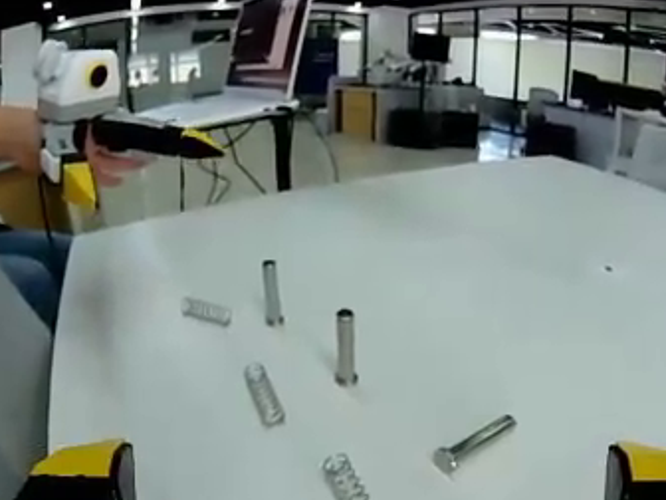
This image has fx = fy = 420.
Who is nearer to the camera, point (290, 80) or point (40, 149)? point (40, 149)
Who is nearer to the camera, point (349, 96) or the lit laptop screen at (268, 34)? lit laptop screen at (268, 34)
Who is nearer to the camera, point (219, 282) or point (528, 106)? point (219, 282)
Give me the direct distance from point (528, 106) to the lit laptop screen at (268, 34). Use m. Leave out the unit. 4.80
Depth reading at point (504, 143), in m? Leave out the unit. 4.75
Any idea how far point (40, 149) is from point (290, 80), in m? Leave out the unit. 0.47
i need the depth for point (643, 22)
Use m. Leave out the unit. 3.52
